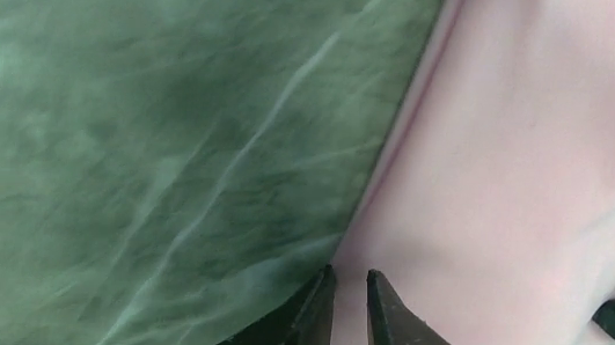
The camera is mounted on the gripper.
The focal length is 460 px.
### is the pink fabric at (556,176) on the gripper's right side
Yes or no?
Yes

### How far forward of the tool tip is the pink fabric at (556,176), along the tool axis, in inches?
About 1.8in

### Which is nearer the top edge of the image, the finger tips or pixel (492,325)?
The finger tips

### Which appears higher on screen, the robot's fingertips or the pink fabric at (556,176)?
The pink fabric at (556,176)

